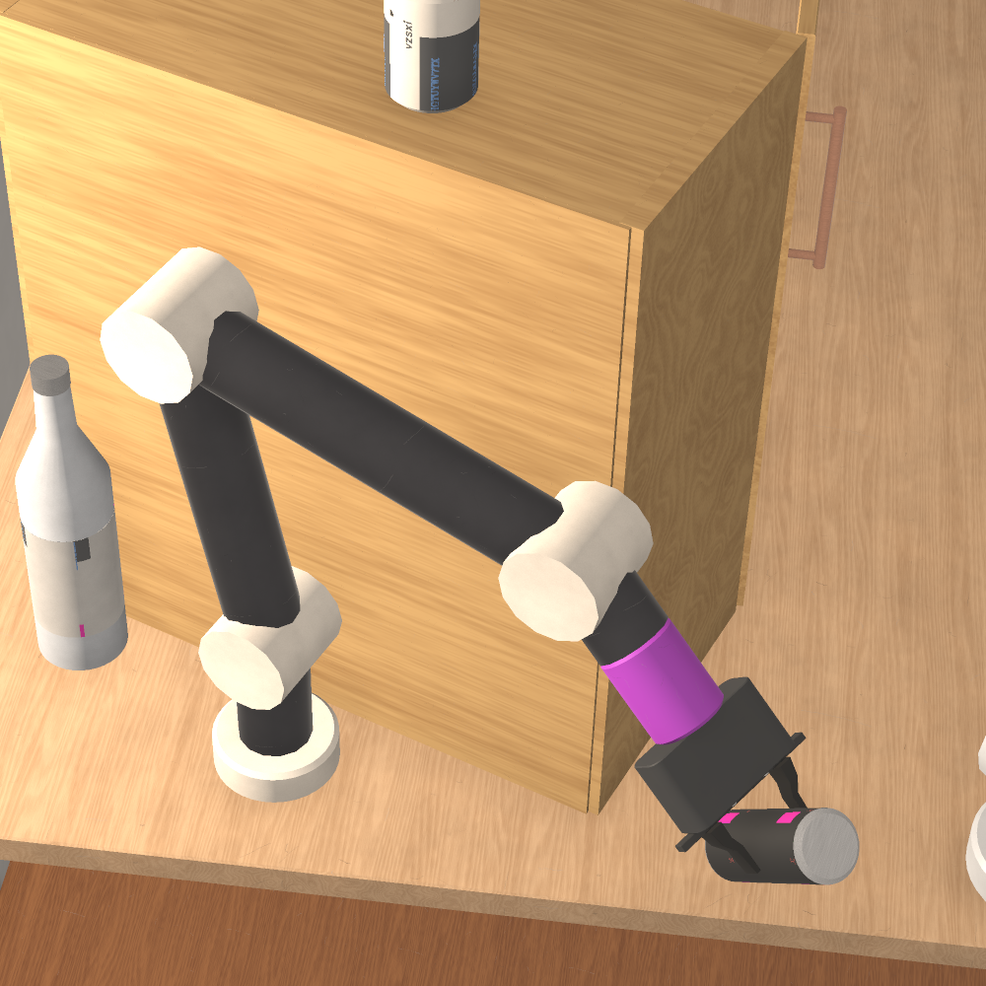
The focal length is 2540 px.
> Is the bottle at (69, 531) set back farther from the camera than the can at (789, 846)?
Yep.
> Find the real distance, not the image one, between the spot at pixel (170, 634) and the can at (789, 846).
2.1 ft.
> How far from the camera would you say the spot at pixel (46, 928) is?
9.9 ft.
